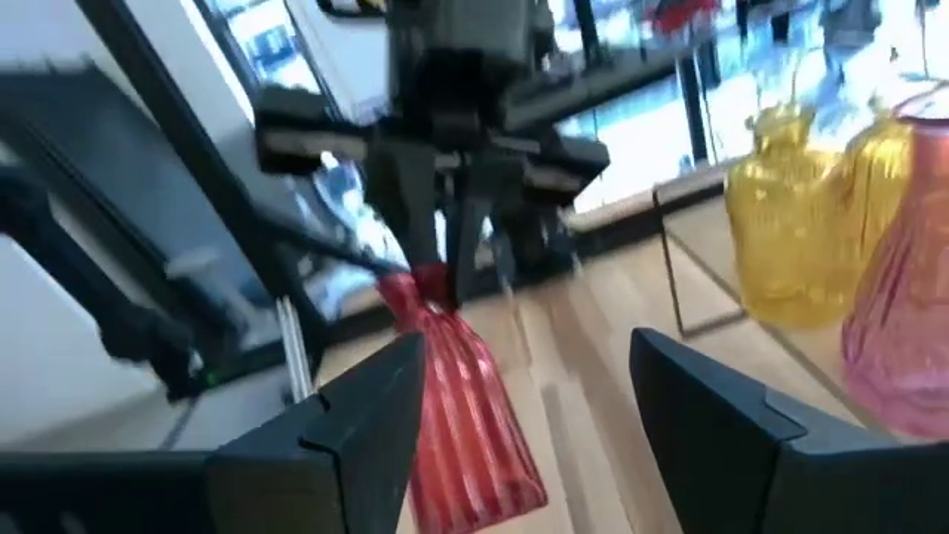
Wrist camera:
Numbering the items starting from the image's left edge, which gets number 1, the taller pink vase at pixel (x=897, y=321) or the red vase at pixel (x=476, y=487)?
the red vase

Printed on a clear overhead transparency and flipped over, which side of the red vase at pixel (x=476, y=487) would the taller pink vase at pixel (x=897, y=321) show up on, left or right?
left

Cropping away the half of the image without the yellow vase at pixel (x=782, y=187), which half would be kept, left or right?
right

Scanning the photo from top to bottom, which of the yellow vase at pixel (x=782, y=187) or the red vase at pixel (x=476, y=487) would you reach first?
the yellow vase

If the two were slid sideways, each keeping its distance from the camera, until they overlapped in the picture, which of the red vase at pixel (x=476, y=487) or the yellow vase at pixel (x=782, y=187) would be on top?
the red vase

